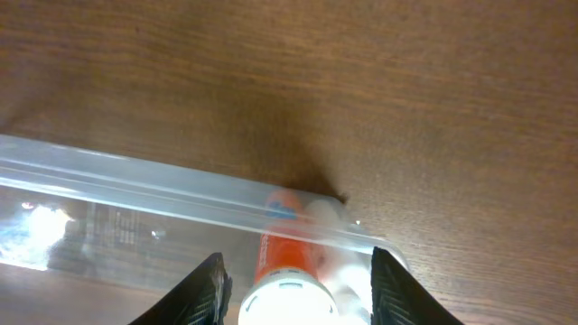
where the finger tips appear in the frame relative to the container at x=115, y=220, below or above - Below.
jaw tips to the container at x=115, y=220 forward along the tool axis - 0.126 m.
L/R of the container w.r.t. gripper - Left.
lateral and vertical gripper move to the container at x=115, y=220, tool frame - Left: 0.142 m; down: 0.073 m.
